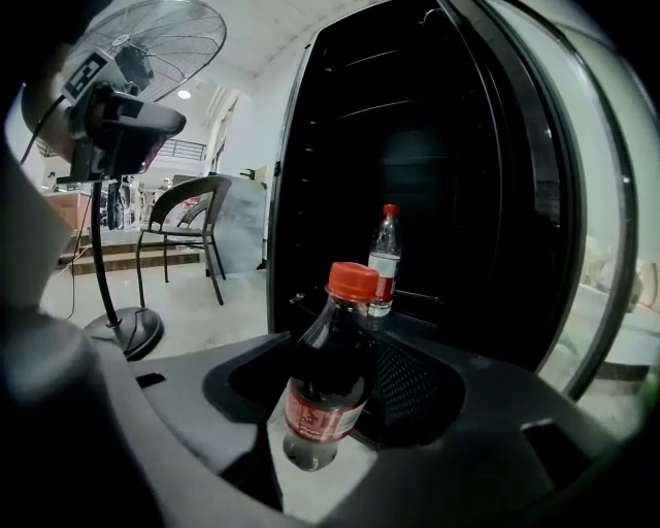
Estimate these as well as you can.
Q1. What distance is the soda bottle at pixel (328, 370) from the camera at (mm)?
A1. 82 millimetres.

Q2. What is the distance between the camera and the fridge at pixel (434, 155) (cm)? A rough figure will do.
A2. 35 centimetres.

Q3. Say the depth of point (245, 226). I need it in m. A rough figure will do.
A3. 1.26 metres.

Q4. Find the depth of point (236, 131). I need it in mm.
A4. 1986 millimetres.

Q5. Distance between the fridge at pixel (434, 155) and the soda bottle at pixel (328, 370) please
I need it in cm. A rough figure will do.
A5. 54 centimetres.

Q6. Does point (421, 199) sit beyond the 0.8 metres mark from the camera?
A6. No.

